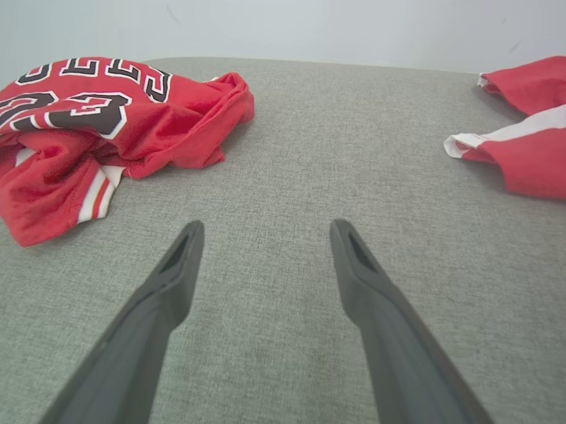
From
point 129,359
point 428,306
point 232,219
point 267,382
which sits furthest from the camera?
point 232,219

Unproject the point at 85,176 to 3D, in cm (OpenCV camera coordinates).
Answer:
(-12.5, -2.3, 18.9)

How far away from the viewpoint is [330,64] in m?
0.388

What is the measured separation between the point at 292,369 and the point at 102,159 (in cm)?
18.7

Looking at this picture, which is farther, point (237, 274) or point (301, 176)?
point (301, 176)

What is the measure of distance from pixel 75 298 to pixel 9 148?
0.124m

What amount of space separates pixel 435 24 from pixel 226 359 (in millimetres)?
597

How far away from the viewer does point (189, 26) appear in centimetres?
56.7

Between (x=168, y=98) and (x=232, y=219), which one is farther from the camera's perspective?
(x=168, y=98)

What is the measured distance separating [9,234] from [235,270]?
0.151 m

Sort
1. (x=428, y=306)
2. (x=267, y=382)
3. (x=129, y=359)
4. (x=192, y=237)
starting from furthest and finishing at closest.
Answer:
1. (x=428, y=306)
2. (x=267, y=382)
3. (x=192, y=237)
4. (x=129, y=359)

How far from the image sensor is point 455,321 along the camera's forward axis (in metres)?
0.150

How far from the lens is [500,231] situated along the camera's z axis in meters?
0.183

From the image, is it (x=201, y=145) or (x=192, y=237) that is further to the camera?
(x=201, y=145)

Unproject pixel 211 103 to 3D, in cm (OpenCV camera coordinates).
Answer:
(-5.5, -8.5, 24.3)

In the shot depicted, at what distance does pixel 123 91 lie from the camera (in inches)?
9.22

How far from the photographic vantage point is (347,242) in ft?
0.321

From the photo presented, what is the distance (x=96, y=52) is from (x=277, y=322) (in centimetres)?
71.2

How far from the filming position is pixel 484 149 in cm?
20.4

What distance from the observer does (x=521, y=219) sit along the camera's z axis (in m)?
0.189

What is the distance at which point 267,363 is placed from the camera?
0.452ft

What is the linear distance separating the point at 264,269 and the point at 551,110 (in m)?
0.257

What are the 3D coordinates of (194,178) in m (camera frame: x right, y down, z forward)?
(-0.061, -0.024, 0.215)
